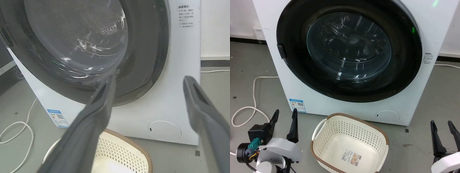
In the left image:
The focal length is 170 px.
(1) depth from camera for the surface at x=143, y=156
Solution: About 48.3 cm
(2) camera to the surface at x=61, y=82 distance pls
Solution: About 55.6 cm
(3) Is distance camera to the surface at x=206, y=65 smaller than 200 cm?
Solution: Yes
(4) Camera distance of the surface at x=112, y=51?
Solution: About 48.8 cm
